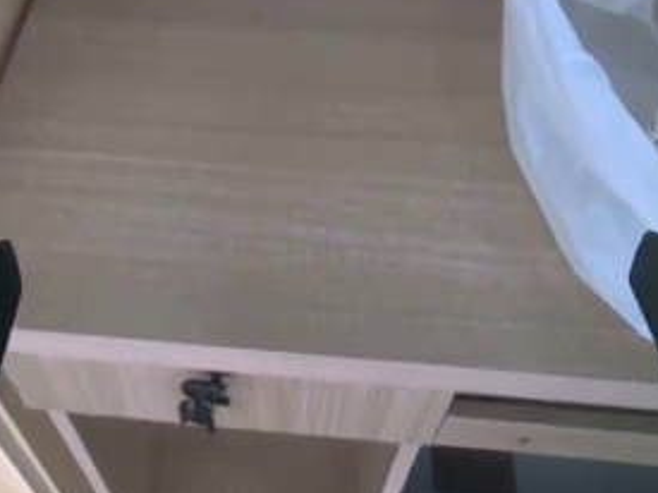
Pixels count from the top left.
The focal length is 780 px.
From where the picture was taken, the bag at (608,118) is about 413 millimetres away.
Comparing how far the spot at pixel (613,204) and the spot at pixel (376,417) are from the camera, the farther is the spot at pixel (376,417).
Measured from the camera, the closer of the spot at pixel (350,130) and the spot at pixel (161,285) is the spot at pixel (161,285).
